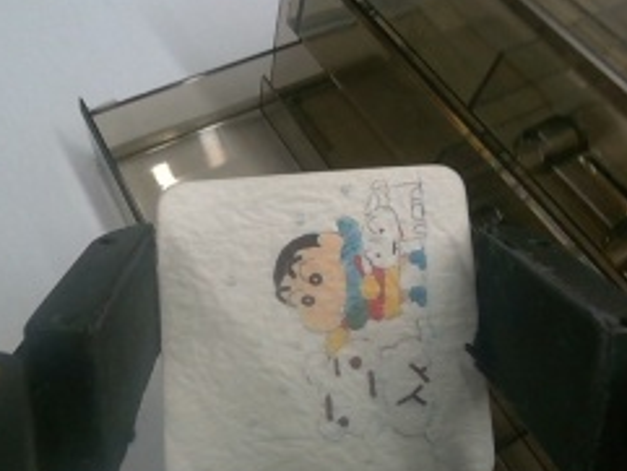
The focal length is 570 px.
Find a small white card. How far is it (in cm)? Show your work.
Position in the image: (326, 386)
Endpoints: (162, 343), (474, 324)
Apparent size = sqrt((474 - 162)^2 + (343 - 324)^2) = 313 px
True size: about 4.8 cm
Distance from the camera = focal length * true size / apparent size = 570 * 4.8 / 313 = 8.7 cm
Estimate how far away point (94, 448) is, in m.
0.069
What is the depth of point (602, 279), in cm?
7.5
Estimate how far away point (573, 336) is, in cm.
6.8
